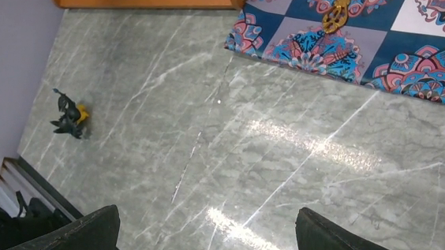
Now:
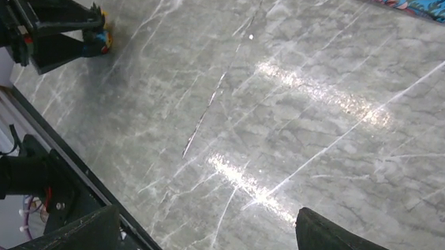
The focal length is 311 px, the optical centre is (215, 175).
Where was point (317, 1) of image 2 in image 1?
[265, 72]
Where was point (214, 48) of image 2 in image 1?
[191, 112]
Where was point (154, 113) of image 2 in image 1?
[145, 169]
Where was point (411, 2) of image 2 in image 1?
[328, 70]
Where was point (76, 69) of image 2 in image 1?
[78, 137]
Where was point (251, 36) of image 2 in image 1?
[219, 101]
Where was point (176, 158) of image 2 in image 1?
[166, 204]
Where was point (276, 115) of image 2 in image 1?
[244, 160]
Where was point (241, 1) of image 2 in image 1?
[209, 76]
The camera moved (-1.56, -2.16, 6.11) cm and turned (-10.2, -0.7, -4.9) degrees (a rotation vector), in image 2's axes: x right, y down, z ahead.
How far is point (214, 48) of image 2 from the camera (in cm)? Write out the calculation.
In image 1: (191, 112)
Lens distortion: small
Without the rotation = (191, 112) rotated by (10.2, 0.7, 4.9) degrees = (202, 50)
Disparity in x = 202 - 214 = -12 px
Pixels from centre = 202 - 215 = -13 px
Depth = (focal length * move right - pixels from centre * move ahead) / disparity = (311 * (-1.56) - (-13) * 6.11) / (-12) = (-485.16 - (-79.43)) / (-12) = -405.73 / (-12) = 33.8 cm
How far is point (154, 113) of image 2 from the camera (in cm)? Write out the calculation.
In image 1: (145, 169)
Lens distortion: small
Without the rotation = (145, 169) rotated by (10.2, 0.7, 4.9) degrees = (151, 107)
Disparity in y = 107 - 113 = -6 px, too small to triangulate
Depth by eye ≈ 38.7 cm
